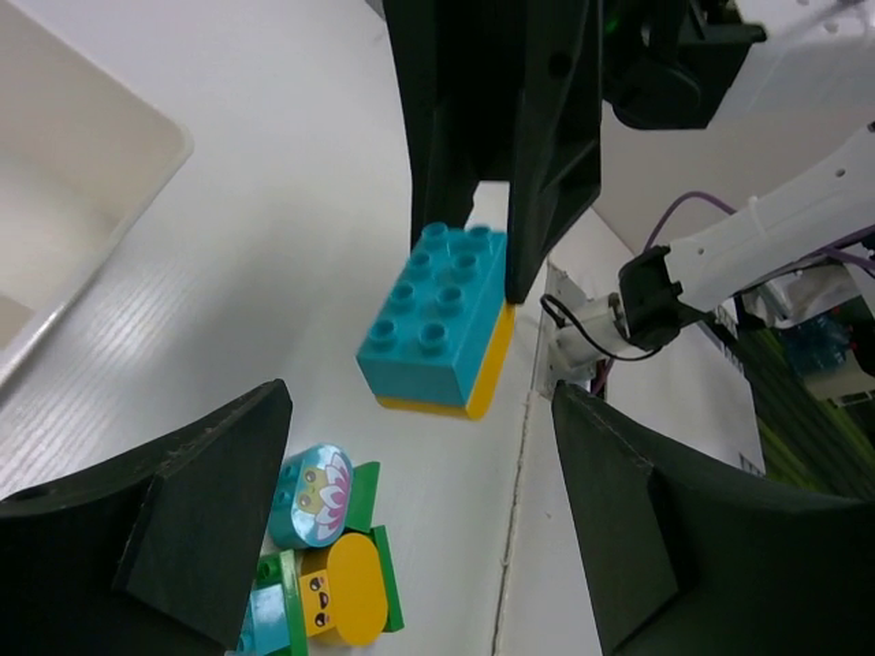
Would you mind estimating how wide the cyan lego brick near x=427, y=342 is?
3.5 centimetres
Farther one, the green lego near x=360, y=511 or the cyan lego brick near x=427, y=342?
The green lego
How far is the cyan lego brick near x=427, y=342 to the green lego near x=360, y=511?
23.2 centimetres
